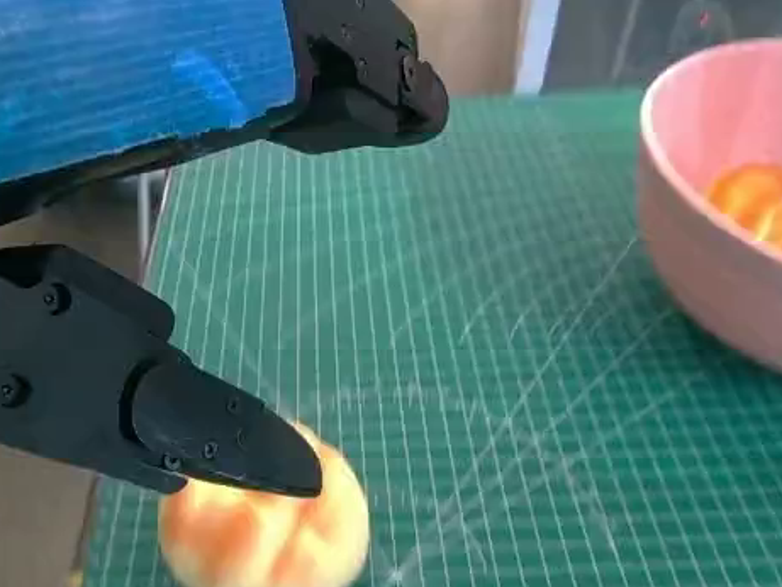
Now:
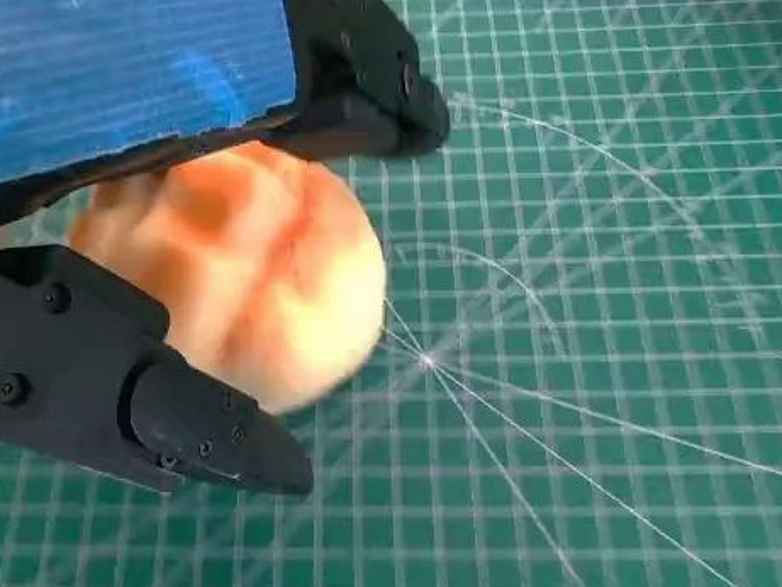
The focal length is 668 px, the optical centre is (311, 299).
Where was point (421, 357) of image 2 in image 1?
[393, 572]
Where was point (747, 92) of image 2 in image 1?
[598, 382]
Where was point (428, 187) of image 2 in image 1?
[393, 452]
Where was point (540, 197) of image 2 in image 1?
[467, 458]
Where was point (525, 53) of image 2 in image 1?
[453, 357]
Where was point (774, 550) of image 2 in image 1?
out of view
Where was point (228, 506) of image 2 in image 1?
out of view
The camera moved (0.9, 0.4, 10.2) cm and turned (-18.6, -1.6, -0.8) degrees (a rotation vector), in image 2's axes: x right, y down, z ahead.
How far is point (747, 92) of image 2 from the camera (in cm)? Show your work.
Match in image 1: (598, 382)
Lens distortion: small
Corrected for the turn = (598, 382) rotated by (18.6, 1.6, 0.8) degrees = (624, 167)
Disparity in x = 624 - 747 = -123 px
Pixels from centre = 624 - 311 = 313 px
Depth = (focal length × move right - pixels from centre × move ahead) / disparity = (668 × 0.9 - 313 × 10.2) / (-123) = (601.2 - 3192.6) / (-123) = -2591.4 / (-123) = 21.1 cm
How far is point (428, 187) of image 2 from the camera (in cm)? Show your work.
Match in image 1: (393, 452)
Lens distortion: small
Corrected for the turn = (393, 452) rotated by (18.6, 1.6, 0.8) degrees = (410, 234)
Disparity in y = 234 - 187 = 47 px
Pixels from centre = 234 - 299 = -65 px
Depth = (focal length × move down - pixels from centre × move ahead) / disparity = (668 × 0.4 - (-65) × 10.2) / 47 = (267.2 - (-663)) / 47 = 930.2 / 47 = 19.8 cm
